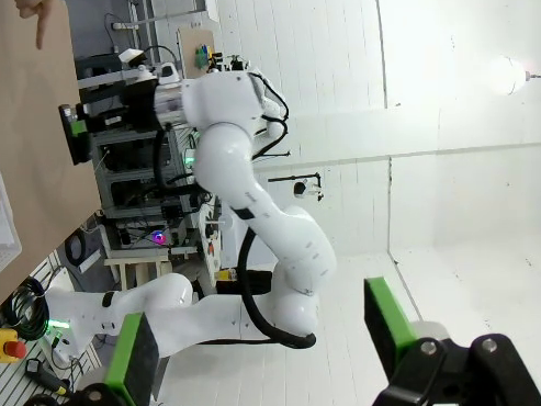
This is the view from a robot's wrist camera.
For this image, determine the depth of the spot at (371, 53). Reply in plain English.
As far as I can tell, the spot at (371, 53) is 3.43 m from the camera.

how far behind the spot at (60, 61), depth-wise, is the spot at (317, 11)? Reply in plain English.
Behind the spot at (60, 61), at a greater camera distance, sits the spot at (317, 11), by 2.46 m.

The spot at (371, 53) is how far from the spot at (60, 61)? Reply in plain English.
The spot at (60, 61) and the spot at (371, 53) are 3.12 m apart.

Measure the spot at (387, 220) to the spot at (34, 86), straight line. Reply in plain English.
The spot at (34, 86) lies at a distance from the spot at (387, 220) of about 3.70 m.

